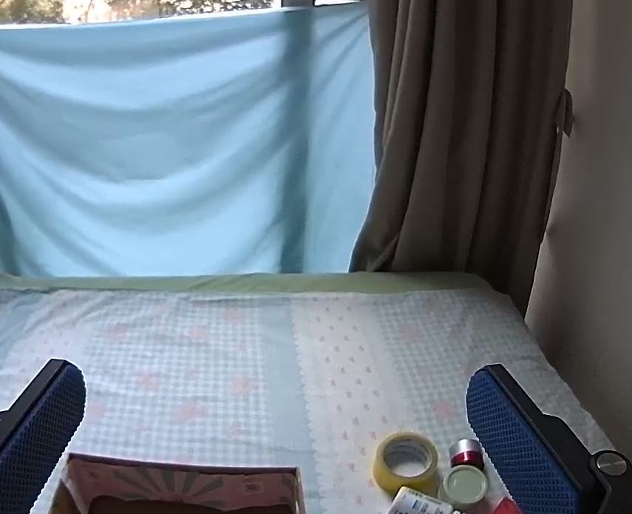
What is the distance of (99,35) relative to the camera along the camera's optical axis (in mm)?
973

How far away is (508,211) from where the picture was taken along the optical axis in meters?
1.14

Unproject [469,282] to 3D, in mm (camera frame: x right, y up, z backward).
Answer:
(398, -67, -1130)

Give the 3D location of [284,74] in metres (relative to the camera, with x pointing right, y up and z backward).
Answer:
(-0.076, 0.463, -1.090)

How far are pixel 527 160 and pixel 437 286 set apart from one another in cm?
39.5

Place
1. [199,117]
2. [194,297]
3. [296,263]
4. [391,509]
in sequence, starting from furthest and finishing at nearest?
[296,263]
[199,117]
[194,297]
[391,509]

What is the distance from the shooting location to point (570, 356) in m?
1.01

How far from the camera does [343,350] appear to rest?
2.944 ft

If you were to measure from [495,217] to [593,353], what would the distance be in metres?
0.45

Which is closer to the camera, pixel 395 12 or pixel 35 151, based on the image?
pixel 395 12

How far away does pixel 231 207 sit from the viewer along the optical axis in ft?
4.06

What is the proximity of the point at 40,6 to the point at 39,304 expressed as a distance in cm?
80.8

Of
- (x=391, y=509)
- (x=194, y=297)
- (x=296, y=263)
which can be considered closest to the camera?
(x=391, y=509)

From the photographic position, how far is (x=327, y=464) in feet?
2.18

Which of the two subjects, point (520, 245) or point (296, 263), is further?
point (296, 263)

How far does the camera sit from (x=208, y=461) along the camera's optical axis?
0.65 metres

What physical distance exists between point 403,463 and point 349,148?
2.725 ft

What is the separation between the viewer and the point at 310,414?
752 mm

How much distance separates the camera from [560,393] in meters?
0.79

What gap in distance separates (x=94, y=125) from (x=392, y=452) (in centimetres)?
105.2

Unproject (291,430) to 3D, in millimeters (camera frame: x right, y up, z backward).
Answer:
(-37, -289, -719)

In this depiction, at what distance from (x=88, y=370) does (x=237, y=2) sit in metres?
0.95

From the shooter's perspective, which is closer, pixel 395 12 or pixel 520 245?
pixel 395 12
